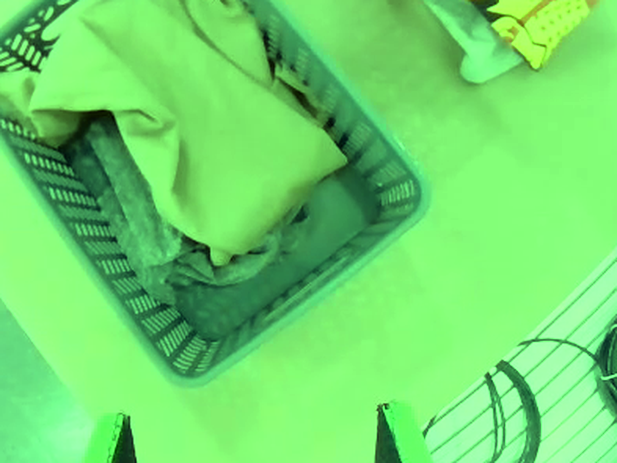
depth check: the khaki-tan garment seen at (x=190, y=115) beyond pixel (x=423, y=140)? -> no
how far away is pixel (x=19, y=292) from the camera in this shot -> 19.0 inches
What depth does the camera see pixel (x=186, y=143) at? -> 15.7 inches
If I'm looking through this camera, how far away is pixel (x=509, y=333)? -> 20.0 inches
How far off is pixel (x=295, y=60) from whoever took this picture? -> 16.9 inches
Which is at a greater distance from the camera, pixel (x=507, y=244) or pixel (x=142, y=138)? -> pixel (x=507, y=244)
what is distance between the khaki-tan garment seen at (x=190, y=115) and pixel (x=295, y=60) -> 3.7 inches
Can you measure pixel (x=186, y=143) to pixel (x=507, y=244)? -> 11.9 inches
